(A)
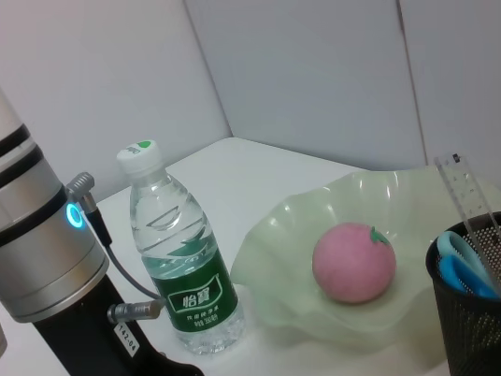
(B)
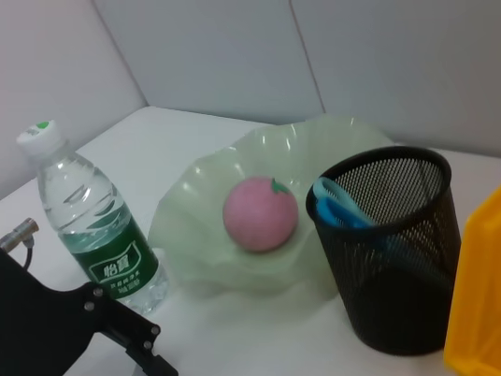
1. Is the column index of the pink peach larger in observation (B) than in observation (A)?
No.
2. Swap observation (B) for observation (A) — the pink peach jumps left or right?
Right.
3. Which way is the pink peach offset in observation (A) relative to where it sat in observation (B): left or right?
Right.
